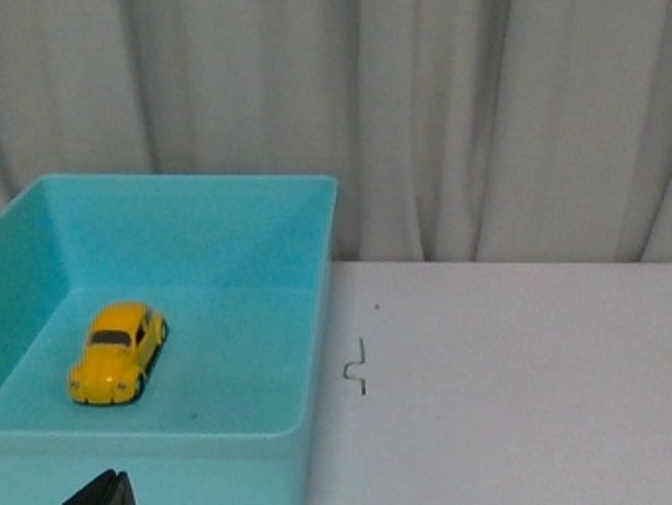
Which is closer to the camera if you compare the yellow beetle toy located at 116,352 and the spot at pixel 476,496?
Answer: spot at pixel 476,496
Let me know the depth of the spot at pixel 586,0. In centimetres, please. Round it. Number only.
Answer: 56
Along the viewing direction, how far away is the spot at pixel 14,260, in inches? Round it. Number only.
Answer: 22
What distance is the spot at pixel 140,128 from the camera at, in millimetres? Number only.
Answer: 604
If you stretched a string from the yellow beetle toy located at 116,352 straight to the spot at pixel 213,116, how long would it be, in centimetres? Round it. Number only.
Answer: 20
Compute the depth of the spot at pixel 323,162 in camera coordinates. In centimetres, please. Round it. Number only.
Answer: 63
